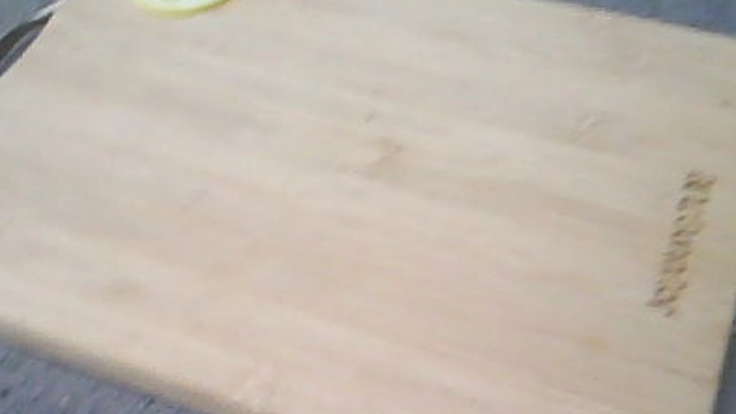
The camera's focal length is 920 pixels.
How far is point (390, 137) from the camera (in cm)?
38.3
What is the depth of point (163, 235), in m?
0.36
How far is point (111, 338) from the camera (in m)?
0.33
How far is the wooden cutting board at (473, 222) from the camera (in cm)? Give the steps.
Physical size: about 31.8 cm
Edges: (23, 59), (730, 316)
Size in pixels = sqrt((730 - 23)^2 + (316 - 59)^2) = 752 px
Depth = focal length * physical size / size in pixels = 920 * 31.8 / 752 = 38.9 cm
